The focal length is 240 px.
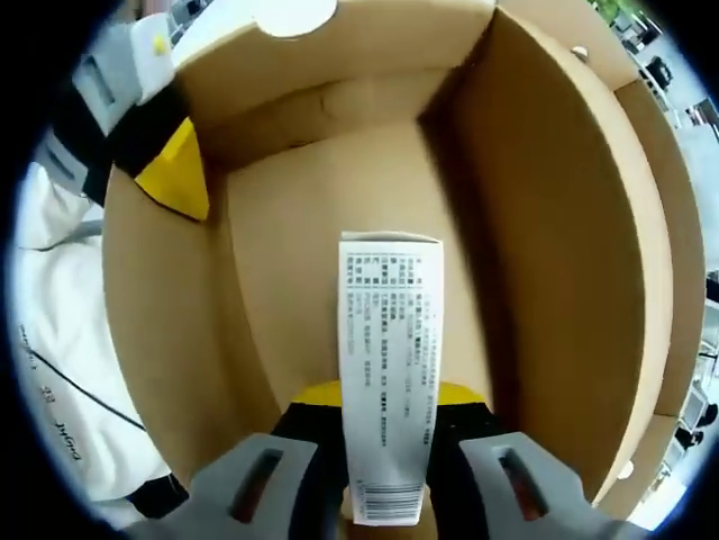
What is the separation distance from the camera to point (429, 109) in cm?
12.1

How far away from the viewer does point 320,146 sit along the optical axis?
0.126 metres

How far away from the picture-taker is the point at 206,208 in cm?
9.0

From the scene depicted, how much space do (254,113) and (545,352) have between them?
0.182 metres

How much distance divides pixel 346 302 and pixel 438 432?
0.055 meters

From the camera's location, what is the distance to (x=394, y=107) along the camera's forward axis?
0.113 m

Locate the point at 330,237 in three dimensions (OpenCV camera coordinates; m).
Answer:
(-0.026, -0.019, 0.125)

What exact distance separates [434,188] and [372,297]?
0.092 meters

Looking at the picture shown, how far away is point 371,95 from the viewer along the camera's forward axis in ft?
0.316

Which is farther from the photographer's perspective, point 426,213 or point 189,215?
point 426,213

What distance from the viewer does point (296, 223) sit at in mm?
124

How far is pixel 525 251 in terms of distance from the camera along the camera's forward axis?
10.0 cm

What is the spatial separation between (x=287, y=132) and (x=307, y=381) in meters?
0.142

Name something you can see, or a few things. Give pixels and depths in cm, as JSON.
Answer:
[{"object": "box", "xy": [562, 225], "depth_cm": 6.9}]

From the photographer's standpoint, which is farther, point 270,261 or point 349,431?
point 270,261

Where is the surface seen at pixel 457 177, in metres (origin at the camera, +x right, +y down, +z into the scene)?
(0.048, -0.058, 0.129)

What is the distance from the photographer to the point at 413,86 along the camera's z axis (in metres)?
0.094

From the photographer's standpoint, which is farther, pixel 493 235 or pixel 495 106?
pixel 493 235
